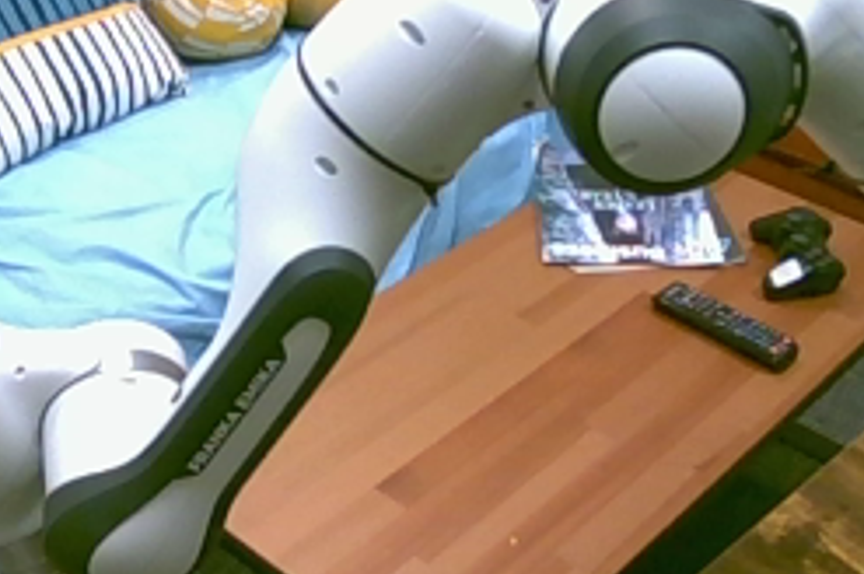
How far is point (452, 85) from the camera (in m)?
0.715
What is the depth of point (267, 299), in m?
0.735
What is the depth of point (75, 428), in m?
0.808
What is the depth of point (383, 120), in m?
0.722
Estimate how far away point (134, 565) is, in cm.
77.8
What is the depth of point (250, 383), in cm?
74.7
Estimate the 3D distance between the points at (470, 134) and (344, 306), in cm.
11.3
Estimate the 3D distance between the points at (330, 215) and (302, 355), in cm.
7.8
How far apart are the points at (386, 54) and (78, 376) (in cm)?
27.8
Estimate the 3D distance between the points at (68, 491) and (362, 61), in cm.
29.1
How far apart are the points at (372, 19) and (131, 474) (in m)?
0.278
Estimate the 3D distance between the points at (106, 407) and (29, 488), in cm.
8.7
